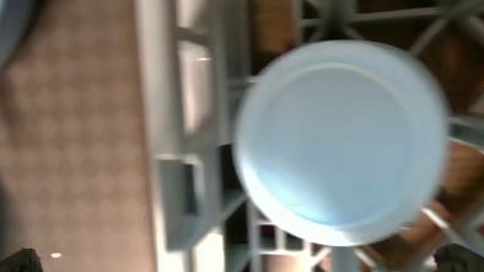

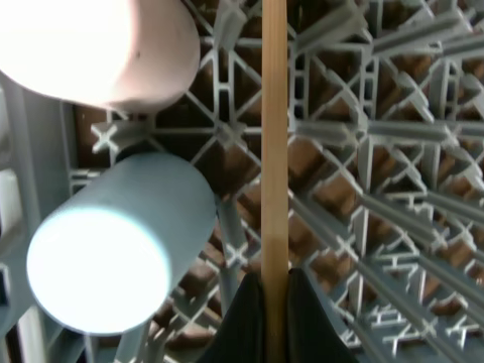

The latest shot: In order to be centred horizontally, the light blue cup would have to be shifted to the right.
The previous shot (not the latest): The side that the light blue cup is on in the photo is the right.
